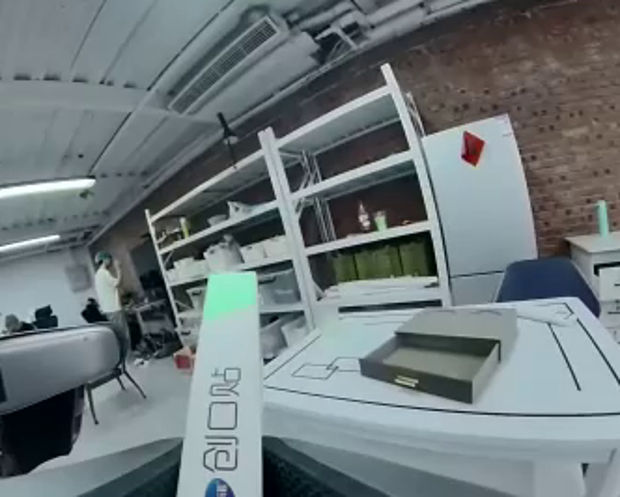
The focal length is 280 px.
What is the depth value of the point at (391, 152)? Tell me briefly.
Seen from the camera, the point at (391, 152) lies at a depth of 2.44 m.
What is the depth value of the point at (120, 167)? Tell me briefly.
Seen from the camera, the point at (120, 167) lies at a depth of 3.57 m.
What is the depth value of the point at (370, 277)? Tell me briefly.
Seen from the camera, the point at (370, 277) lies at a depth of 2.31 m.
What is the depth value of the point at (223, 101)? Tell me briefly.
Seen from the camera, the point at (223, 101) lies at a depth of 2.57 m.
